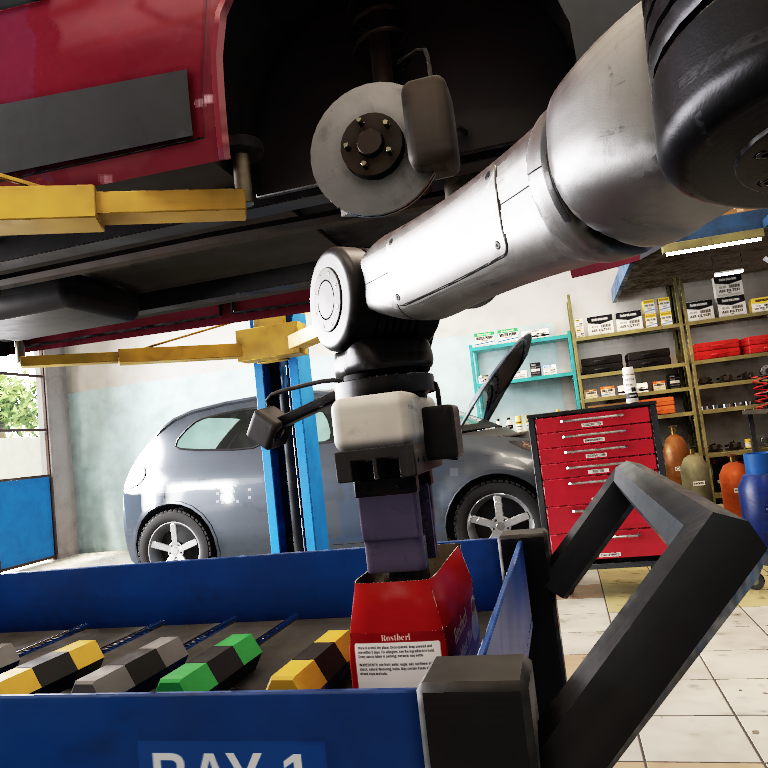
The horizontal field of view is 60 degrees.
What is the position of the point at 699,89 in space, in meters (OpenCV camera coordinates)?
(0.075, -0.070, 0.159)

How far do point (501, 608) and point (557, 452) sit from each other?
3.434 meters

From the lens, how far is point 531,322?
7.029 meters

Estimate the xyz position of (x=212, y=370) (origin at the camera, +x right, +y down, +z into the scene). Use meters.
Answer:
(-2.040, -0.161, 7.953)

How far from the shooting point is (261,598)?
0.682m

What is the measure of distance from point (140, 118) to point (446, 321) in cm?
585.7

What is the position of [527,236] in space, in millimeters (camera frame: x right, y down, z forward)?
(64, -66, 298)

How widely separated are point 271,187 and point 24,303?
1.351m

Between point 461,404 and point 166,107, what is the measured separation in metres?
5.866

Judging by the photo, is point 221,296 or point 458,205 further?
point 221,296

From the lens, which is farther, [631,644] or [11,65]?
[11,65]

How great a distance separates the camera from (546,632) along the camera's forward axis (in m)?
0.586

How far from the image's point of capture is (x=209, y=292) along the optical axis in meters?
2.981

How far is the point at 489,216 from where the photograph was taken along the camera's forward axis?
31.7cm

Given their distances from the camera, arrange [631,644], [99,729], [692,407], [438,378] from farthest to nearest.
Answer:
[438,378], [692,407], [99,729], [631,644]

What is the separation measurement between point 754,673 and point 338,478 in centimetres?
256.5

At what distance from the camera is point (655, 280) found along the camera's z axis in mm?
6358

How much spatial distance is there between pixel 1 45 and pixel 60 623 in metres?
1.528

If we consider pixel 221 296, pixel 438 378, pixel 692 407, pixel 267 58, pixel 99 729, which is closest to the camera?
pixel 99 729

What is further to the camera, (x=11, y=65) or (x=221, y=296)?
(x=221, y=296)

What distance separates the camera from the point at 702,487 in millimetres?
5423

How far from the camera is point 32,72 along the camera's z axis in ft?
5.285

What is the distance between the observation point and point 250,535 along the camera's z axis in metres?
4.914
